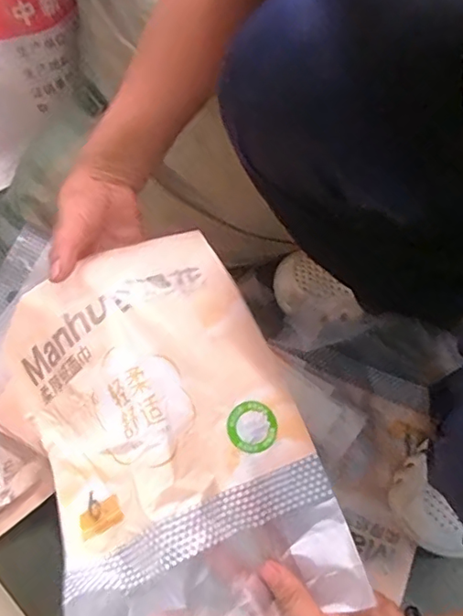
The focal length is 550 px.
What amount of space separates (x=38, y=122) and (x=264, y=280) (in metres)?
0.37

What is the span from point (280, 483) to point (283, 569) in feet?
0.18

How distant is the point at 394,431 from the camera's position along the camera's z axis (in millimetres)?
618

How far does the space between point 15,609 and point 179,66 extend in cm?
52.3

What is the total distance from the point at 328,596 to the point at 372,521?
0.24m

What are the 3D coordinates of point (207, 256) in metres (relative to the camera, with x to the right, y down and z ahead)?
(-0.021, -0.044, 0.474)

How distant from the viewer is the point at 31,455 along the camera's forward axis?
0.59m

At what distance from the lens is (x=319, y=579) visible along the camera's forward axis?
0.37 metres

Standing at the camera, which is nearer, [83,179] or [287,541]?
[287,541]

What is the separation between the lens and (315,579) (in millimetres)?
374

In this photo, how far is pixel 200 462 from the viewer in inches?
15.71

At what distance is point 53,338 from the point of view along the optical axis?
44.3cm

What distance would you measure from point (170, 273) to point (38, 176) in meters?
0.31

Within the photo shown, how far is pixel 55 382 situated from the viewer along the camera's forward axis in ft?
1.49

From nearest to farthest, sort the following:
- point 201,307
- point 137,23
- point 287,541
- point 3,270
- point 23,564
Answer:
point 287,541
point 201,307
point 137,23
point 23,564
point 3,270

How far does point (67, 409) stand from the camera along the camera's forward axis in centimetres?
44.6

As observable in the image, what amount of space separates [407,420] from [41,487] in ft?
1.31

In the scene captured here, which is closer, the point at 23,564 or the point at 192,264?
the point at 192,264

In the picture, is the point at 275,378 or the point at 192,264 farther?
the point at 192,264

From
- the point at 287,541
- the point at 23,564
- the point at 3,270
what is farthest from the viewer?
the point at 3,270

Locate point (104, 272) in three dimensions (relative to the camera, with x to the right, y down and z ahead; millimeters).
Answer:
(-102, -28, 441)

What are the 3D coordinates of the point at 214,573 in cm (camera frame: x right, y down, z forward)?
(-1.2, 17.8, 36.8)

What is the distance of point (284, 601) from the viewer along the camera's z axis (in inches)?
14.51
